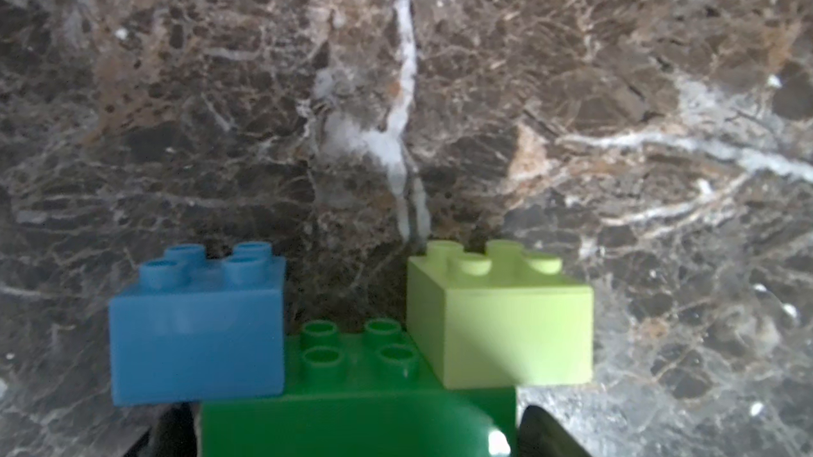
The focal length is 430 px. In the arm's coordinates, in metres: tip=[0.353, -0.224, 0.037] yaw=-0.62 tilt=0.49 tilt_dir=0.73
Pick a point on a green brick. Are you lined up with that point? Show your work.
Green brick: pixel (367, 429)
Spot straight below the gripper: (347, 425)
Error right in the picture ≈ 0.003 m
Error up in the picture ≈ 0.007 m
Picture right, in the arm's axes = (cos(yaw), sin(yaw)) = (cos(-0.62), sin(-0.62)) = (0.814, -0.581)
Picture up, in the arm's axes = (-sin(yaw), cos(yaw)) = (0.581, 0.814)
Move = error right × picture right + error up × picture up = 0.003 × (0.814, -0.581) + 0.007 × (0.581, 0.814) = (0.007, 0.004) m
Goal = tip + move = (0.353, -0.224) + (0.007, 0.004) = (0.360, -0.220) m
Length of the move = √(0.007² + 0.004²) = 0.008 m
Lined up (within 0.02 m)? 0.008 < 0.02, so yes
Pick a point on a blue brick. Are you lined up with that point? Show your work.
Blue brick: pixel (197, 322)
Spot straight below the gripper: (347, 425)
Error right in the picture ≈ -0.029 m
Error up in the picture ≈ 0.026 m
Picture right, in the arm's axes = (cos(yaw), sin(yaw)) = (cos(-0.62), sin(-0.62)) = (0.814, -0.581)
Picture up, in the arm's axes = (-sin(yaw), cos(yaw)) = (0.581, 0.814)
Move = error right × picture right + error up × picture up = -0.029 × (0.814, -0.581) + 0.026 × (0.581, 0.814) = (-0.009, 0.038) m
Goal = tip + move = (0.353, -0.224) + (-0.009, 0.038) = (0.344, -0.186) m
Length of the move = √((-0.009)² + 0.038²) = 0.039 m
Lined up (within 0.02 m)? 0.039 ≥ 0.02, so no
